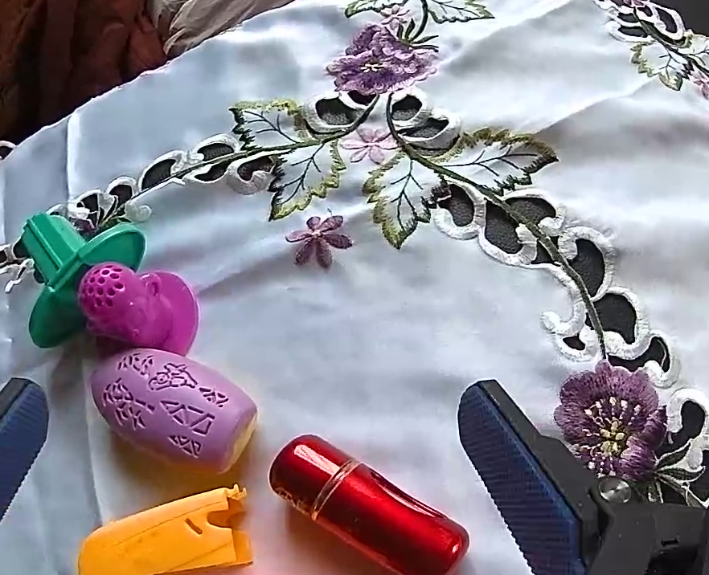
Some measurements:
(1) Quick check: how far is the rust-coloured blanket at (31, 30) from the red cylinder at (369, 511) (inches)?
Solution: 24.4 in
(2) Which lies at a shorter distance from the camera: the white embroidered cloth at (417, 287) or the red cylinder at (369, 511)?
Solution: The red cylinder
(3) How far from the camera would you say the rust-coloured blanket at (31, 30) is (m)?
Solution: 0.443 m
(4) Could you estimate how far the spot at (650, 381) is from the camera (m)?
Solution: 0.165 m
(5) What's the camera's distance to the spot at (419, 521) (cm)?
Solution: 14.4 cm
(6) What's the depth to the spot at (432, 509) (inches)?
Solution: 5.9 in
